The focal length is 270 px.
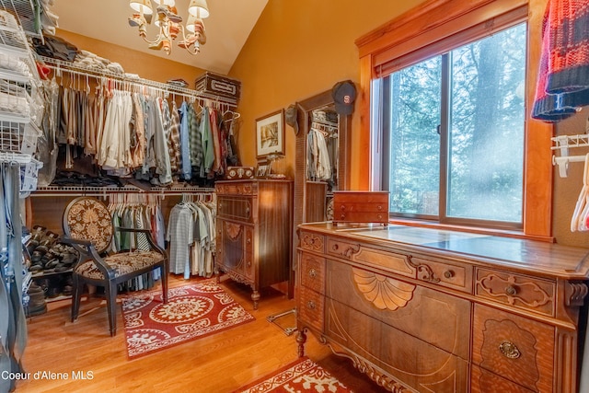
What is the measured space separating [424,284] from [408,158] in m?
1.07

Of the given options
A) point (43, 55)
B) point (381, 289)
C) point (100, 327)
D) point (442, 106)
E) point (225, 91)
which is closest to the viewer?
point (381, 289)

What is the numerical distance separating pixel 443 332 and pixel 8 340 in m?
2.05

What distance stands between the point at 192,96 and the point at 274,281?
248 cm

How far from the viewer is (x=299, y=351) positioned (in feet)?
5.63

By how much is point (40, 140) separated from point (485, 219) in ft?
11.1

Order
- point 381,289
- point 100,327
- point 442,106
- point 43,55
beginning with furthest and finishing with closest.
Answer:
point 43,55, point 100,327, point 442,106, point 381,289

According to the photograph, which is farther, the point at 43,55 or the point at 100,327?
the point at 43,55

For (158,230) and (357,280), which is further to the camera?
(158,230)

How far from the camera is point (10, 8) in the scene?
5.10ft

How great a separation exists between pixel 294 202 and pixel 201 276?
1597mm

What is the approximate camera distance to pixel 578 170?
1.10 metres

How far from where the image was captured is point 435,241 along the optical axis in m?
1.16

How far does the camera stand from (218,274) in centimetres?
300

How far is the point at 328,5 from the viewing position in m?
2.18

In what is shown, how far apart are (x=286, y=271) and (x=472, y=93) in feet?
6.70

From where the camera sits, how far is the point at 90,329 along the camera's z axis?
2.03 meters

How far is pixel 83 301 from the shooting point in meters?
2.50

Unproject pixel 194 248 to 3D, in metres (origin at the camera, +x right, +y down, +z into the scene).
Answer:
(-1.18, 0.62, 3.13)

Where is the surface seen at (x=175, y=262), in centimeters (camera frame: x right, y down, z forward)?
(-139, 77, 309)

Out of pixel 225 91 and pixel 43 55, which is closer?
pixel 43 55

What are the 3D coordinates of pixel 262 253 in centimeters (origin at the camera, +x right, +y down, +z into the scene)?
(-29, 53, 245)

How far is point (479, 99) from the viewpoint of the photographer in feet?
4.95
